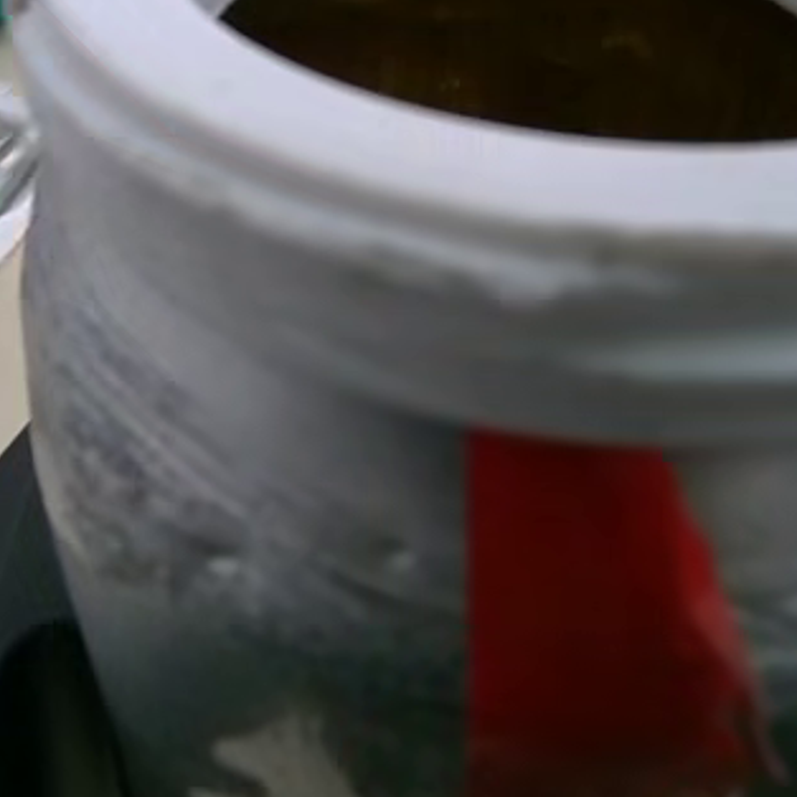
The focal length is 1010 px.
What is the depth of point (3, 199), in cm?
29.7
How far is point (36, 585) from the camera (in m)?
0.063
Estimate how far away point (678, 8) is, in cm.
6.9
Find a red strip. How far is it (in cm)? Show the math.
Position in the image: (607, 668)
Opposite edges: (470, 650), (744, 661)
Apparent size = sqrt((744 - 470)**2 + (661 - 650)**2) = 274 px
Actual size ~ 1.6 cm
Distance from the camera = focal length * actual size / apparent size = 1010 * 1.6 / 274 = 5.9 cm
